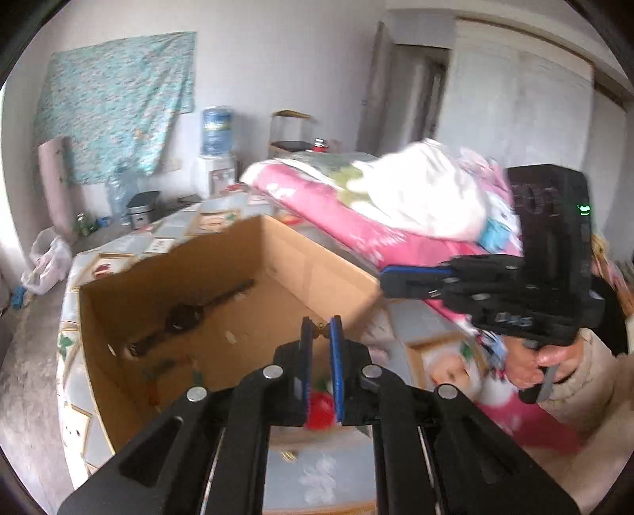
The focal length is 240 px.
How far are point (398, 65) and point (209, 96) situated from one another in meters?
2.219

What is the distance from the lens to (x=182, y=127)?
1.424 m

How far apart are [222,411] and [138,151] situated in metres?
1.976

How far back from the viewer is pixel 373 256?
494 mm

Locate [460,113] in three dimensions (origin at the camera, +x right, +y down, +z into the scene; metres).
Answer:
(1.522, -1.639, 1.877)

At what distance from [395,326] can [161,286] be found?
0.340 m

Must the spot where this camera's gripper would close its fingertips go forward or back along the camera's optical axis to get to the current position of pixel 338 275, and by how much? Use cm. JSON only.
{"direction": "forward", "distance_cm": 17.0}

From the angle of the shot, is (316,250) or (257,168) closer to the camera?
(316,250)

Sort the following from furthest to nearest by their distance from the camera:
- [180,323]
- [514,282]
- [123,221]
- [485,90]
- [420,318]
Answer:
[485,90], [123,221], [420,318], [180,323], [514,282]

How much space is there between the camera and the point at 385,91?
7.236 feet

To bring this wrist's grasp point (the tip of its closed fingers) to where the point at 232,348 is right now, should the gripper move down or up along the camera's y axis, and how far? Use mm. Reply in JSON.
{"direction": "down", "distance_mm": 69}

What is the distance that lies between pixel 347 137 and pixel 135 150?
2.166 metres

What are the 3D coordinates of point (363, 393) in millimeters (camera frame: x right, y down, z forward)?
(15, 41, 71)

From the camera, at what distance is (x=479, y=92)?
1594mm

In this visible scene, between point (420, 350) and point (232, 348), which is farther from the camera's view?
point (420, 350)

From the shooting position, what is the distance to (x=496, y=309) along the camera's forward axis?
10.0cm

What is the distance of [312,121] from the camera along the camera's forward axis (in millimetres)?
2093

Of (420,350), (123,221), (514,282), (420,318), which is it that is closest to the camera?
(514,282)

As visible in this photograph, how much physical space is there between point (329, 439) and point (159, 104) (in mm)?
2018

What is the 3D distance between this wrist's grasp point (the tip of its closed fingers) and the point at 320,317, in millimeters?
230

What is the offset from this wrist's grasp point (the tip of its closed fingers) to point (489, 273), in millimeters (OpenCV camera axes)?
(135, -30, 25)

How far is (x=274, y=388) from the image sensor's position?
2.89 inches

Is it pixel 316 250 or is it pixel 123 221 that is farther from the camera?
pixel 123 221

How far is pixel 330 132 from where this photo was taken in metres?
2.308

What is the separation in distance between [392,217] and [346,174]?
0.786 ft

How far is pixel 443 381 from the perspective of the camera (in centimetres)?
27.7

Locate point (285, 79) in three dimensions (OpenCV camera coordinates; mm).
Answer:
(-277, -1646, 1661)
